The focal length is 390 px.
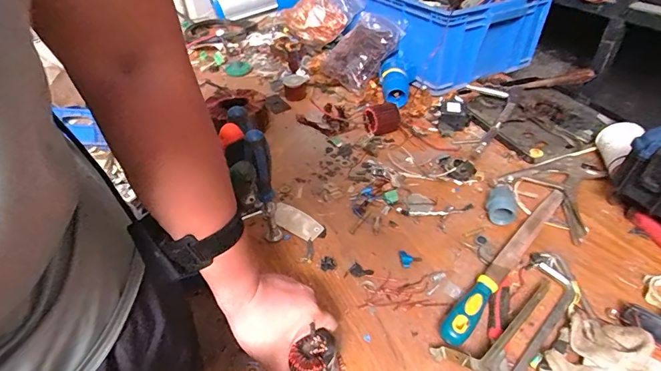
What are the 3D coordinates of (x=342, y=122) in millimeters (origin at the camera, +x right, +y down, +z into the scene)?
(25, -129, 803)

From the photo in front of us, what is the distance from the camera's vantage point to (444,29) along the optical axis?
815mm

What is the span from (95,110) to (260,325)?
0.788 feet

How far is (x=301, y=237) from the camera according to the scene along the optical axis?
1.973ft

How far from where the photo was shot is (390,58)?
925 mm

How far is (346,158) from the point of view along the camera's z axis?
745mm

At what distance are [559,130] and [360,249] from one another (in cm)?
50.3

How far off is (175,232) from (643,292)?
0.577 metres

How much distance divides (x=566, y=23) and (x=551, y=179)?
0.515 meters

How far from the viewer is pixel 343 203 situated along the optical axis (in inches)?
25.73

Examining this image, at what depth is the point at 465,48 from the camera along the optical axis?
0.875 meters

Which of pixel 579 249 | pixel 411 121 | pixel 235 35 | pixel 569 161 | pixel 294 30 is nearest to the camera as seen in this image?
pixel 579 249

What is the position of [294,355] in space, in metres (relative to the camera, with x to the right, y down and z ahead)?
(-0.036, 0.172, 0.397)

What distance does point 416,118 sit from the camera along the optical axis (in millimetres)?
832

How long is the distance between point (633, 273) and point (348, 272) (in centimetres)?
39.2

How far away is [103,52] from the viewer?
255 millimetres

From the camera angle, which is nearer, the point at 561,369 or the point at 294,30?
the point at 561,369

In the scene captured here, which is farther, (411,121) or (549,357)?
(411,121)

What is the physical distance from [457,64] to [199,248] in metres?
0.765

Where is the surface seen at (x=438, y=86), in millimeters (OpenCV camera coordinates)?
(248, -228, 906)

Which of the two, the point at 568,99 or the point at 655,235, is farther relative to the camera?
the point at 568,99

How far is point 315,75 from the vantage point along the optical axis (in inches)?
38.04

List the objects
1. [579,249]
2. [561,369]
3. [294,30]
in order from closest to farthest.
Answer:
[561,369] < [579,249] < [294,30]
